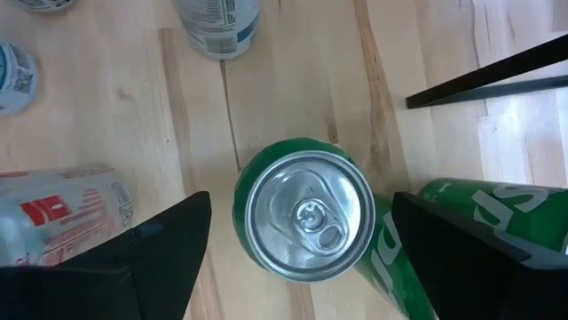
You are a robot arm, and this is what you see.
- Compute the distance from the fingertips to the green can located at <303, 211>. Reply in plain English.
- The distance separating the green can located at <303, 211> from the fingertips is 7 millimeters.
